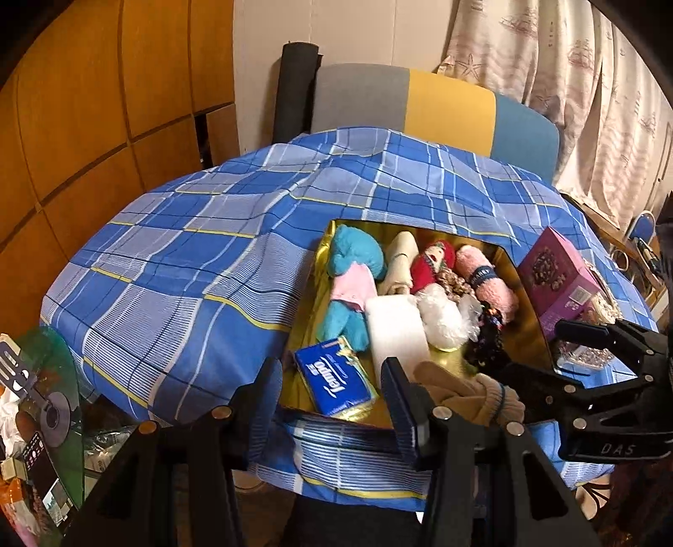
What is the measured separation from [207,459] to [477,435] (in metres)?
0.081

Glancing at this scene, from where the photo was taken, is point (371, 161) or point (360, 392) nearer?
point (360, 392)

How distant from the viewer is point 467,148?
81.8 cm

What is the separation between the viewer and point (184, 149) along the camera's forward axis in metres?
0.827

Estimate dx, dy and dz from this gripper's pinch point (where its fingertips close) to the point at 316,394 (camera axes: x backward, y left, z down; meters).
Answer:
(-0.077, 0.012, 0.050)

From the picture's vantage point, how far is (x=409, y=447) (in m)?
0.071

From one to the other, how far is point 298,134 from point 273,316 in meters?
1.030

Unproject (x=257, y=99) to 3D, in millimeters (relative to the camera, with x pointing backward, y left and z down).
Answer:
(-1053, 390, -1041)

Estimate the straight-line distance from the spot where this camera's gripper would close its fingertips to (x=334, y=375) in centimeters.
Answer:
9.7

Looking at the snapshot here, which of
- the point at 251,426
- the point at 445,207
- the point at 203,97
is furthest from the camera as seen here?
the point at 203,97

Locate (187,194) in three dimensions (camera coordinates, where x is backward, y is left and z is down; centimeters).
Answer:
(-54.4, 36.0, -25.0)

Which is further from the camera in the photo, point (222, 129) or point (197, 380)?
point (222, 129)

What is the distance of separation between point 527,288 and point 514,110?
1.007 metres

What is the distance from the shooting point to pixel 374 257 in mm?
304

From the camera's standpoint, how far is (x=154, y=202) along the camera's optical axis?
53.6cm

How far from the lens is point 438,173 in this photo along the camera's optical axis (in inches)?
24.34

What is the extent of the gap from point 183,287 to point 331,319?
22.2cm

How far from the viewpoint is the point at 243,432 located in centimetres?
7.0

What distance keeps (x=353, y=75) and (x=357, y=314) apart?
1.036m

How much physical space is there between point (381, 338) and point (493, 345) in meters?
0.126

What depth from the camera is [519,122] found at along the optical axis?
690 millimetres

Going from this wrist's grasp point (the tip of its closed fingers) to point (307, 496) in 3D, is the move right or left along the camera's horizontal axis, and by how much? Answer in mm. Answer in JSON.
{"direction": "left", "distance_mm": 22}

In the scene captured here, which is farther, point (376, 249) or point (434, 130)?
point (434, 130)

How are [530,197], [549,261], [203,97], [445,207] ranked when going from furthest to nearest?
1. [203,97]
2. [530,197]
3. [445,207]
4. [549,261]

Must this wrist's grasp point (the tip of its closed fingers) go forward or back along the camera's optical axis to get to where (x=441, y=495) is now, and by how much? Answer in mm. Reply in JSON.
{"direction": "back", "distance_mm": 88}

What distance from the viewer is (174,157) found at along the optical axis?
785mm

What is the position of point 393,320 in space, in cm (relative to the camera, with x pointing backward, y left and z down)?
(-26.1, -6.5, 2.7)
